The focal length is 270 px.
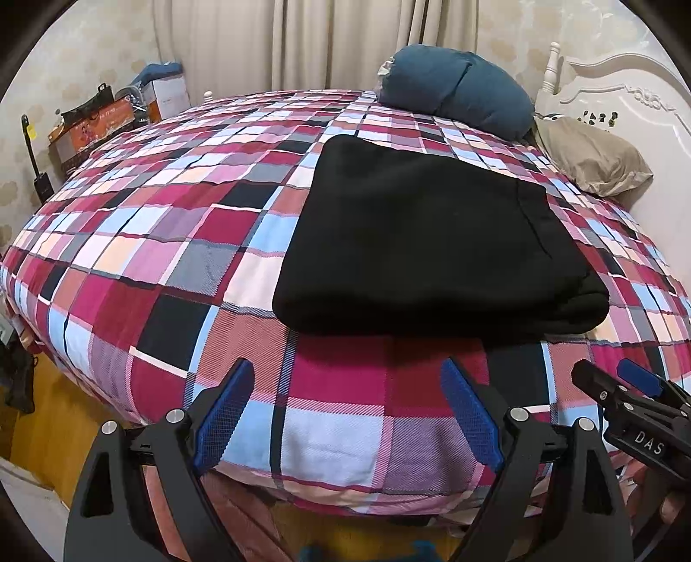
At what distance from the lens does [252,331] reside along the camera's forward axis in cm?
18.1

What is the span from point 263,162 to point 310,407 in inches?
13.93

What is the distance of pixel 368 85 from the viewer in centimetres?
122.3

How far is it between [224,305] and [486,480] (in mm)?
234

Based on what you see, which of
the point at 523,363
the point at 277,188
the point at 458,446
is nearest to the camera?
the point at 458,446

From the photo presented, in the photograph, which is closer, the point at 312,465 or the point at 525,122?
the point at 312,465

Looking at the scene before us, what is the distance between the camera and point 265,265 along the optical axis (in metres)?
0.220

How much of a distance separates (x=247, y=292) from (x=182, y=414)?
0.143 m

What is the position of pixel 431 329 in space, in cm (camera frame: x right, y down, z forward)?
(5.7, 2.7, 17.2)

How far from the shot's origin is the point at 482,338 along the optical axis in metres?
0.182

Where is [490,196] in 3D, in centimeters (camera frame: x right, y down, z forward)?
(14.6, -9.5, 23.0)

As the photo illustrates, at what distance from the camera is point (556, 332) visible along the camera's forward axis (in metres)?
0.175

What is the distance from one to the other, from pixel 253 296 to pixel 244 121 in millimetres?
612

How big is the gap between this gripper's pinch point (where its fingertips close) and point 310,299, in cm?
3.8

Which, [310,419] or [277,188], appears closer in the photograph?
[310,419]

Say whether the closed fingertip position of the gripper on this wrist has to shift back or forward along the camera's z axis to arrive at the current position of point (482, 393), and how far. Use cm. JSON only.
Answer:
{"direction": "back", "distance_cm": 4.9}

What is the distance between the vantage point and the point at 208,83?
1184 mm

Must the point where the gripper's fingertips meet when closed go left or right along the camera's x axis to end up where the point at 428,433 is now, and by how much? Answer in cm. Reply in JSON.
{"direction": "right", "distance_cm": 5.2}

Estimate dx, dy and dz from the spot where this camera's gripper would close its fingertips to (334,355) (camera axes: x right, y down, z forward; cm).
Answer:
(-0.8, 0.9, 4.4)

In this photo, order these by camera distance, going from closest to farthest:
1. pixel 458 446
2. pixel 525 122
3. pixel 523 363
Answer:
pixel 458 446 < pixel 523 363 < pixel 525 122

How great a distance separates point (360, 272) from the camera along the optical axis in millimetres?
149

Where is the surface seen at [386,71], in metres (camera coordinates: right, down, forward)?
(0.128, -0.708, 0.639)

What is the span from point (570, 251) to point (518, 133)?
29.31 inches

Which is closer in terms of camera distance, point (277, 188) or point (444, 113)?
point (277, 188)

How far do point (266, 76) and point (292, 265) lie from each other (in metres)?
1.674

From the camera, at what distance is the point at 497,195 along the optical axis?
23.3 centimetres

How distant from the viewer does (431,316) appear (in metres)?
0.155
